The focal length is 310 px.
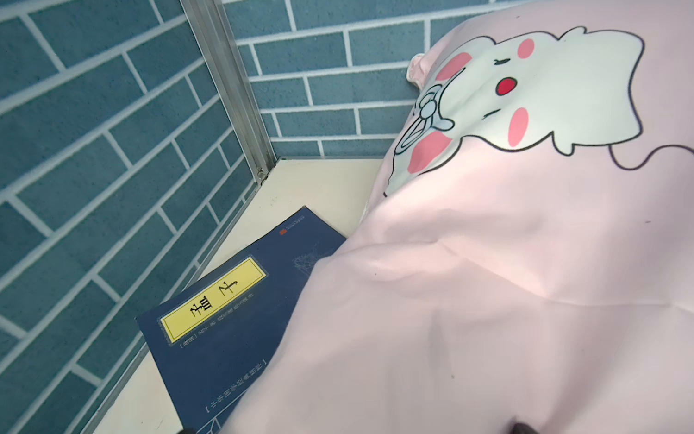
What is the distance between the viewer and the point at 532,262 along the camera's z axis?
121 mm

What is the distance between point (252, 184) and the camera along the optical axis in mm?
510

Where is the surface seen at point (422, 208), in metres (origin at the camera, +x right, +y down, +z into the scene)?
(0.038, -0.003, 0.158)

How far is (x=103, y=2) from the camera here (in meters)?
0.30

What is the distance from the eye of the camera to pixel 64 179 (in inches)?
10.67

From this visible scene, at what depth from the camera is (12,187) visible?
23.9 cm

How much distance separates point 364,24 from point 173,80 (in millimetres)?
225

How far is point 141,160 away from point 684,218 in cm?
40.7

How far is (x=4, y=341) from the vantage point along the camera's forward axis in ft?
0.77

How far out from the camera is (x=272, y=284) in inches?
11.22

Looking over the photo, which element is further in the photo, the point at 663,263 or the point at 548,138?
the point at 548,138

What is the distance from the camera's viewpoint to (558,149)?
14.5cm

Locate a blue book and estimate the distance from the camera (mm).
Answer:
(226, 340), 251 mm

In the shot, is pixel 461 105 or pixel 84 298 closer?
pixel 461 105

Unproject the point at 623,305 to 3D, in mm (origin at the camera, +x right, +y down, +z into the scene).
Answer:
(92, 28, 98)

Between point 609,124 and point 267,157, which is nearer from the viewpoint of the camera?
point 609,124

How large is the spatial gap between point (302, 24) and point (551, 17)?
0.28m

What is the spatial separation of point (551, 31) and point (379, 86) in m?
0.24
